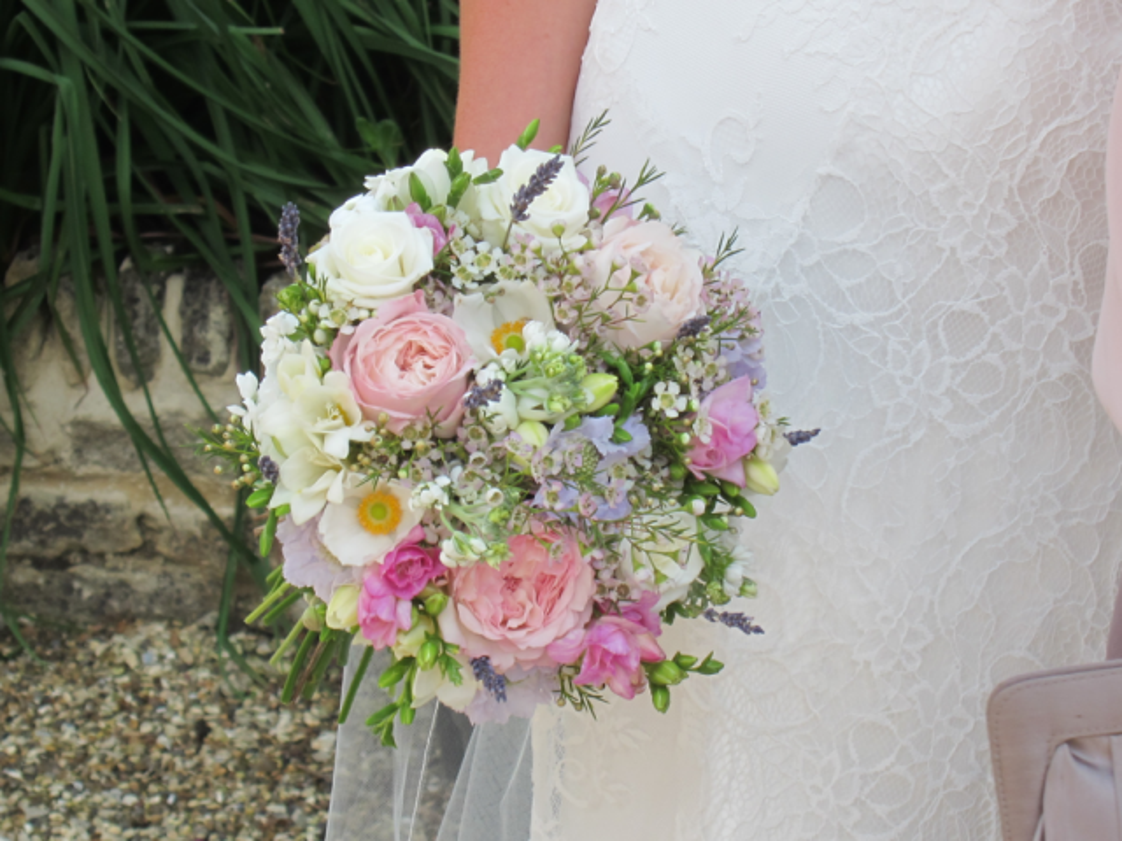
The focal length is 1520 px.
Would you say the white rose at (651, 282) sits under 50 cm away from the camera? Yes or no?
No.
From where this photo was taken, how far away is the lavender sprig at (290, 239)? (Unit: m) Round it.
0.74 m.
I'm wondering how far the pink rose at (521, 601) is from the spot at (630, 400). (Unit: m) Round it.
0.11 m.
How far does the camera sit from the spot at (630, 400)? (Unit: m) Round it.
0.74 m.
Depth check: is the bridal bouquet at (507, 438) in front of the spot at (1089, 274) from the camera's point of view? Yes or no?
Yes.
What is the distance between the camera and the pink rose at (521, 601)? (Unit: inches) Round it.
29 in.
